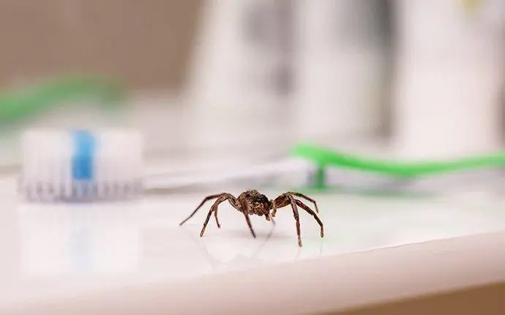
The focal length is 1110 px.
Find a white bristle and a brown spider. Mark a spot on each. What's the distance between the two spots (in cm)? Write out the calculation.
White bristle: pixel (94, 163), depth ≈ 25.3 cm
Brown spider: pixel (258, 207), depth ≈ 20.7 cm
Gap in the image plane ≈ 3.8 cm
Depth gap = 25.3 − 20.7 = 4.6 cm
Straight-line distance = √(gap in the image plane² + depth gap²) = √(3.8² + 4.6²) = 6.0 cm
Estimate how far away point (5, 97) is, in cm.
33.1
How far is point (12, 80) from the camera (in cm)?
33.4
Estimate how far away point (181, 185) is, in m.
0.264
